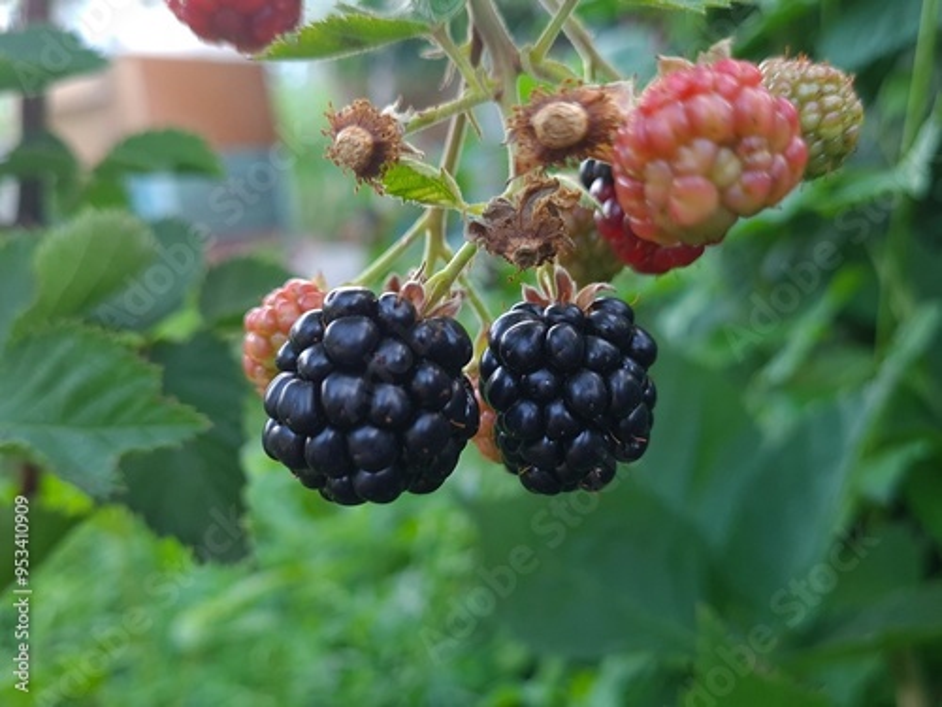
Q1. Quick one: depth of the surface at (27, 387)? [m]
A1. About 0.221 meters

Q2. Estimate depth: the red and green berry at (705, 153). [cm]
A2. About 16.7 centimeters

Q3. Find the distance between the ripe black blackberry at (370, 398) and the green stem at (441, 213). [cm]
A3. About 2.8 centimeters

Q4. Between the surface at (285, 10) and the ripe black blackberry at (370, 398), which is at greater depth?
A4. The surface at (285, 10)

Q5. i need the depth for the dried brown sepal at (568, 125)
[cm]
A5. About 16.7 centimeters

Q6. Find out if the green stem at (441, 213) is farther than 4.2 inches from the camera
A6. Yep

